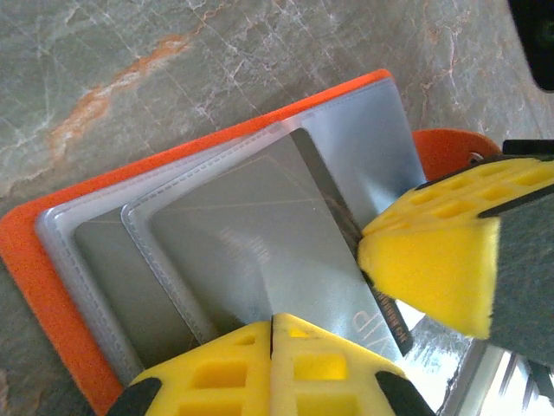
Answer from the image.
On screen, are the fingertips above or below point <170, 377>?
In the camera image, the fingertips are above point <170, 377>.

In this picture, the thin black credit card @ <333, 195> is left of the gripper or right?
right

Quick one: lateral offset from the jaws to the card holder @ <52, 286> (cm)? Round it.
Roughly 5 centimetres left for the card holder @ <52, 286>.

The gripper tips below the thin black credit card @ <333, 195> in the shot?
Yes.

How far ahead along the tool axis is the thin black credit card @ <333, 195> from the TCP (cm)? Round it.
Roughly 3 centimetres ahead of the tips.

